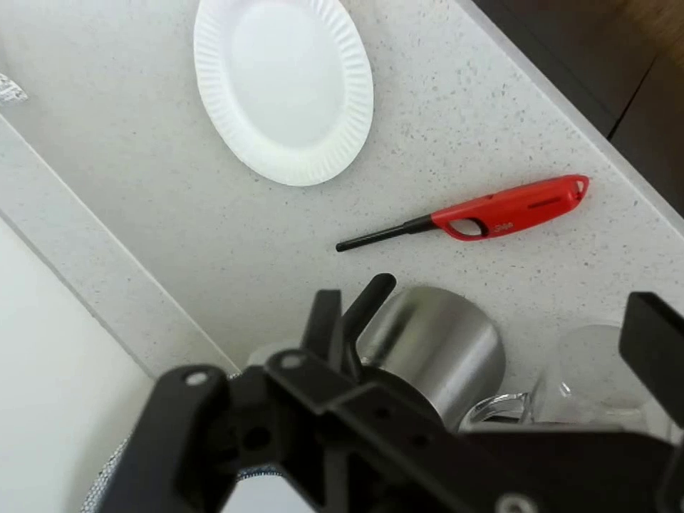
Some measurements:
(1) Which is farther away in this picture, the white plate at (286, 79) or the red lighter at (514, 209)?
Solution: The white plate.
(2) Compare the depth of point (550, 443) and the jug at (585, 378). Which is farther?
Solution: The jug at (585, 378).
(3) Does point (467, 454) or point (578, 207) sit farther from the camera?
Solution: Point (578, 207).
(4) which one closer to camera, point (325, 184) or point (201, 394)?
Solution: Point (201, 394).
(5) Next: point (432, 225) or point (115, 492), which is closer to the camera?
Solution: Point (115, 492).
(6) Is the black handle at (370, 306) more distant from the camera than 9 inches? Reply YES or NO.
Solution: YES.
